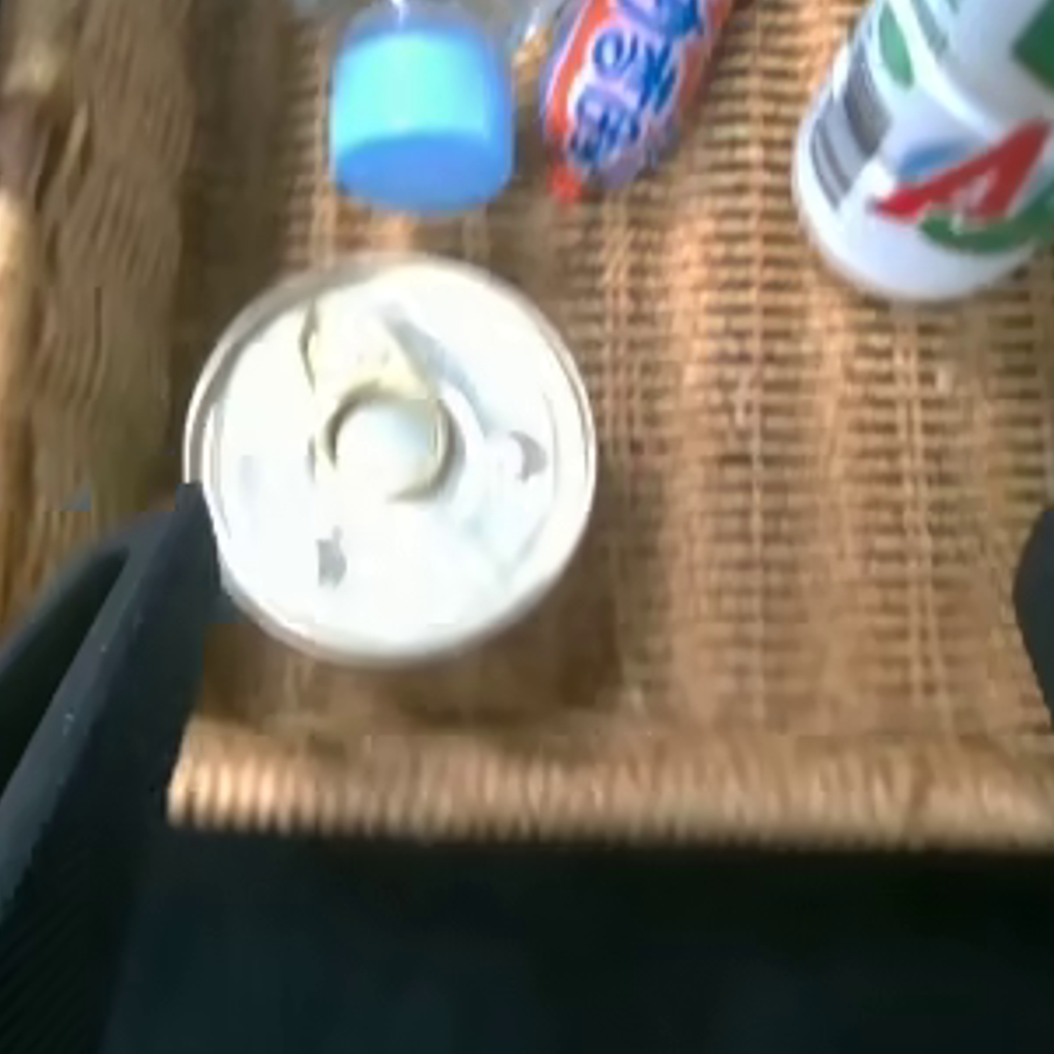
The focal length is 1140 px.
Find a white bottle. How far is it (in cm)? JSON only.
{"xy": [1013, 99], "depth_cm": 15.9}
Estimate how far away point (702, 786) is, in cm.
15.3
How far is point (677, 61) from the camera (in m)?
0.210
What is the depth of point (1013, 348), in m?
0.232
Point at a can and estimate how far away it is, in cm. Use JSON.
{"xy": [393, 463], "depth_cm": 17.7}
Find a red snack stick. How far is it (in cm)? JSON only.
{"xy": [642, 47], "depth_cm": 20.7}
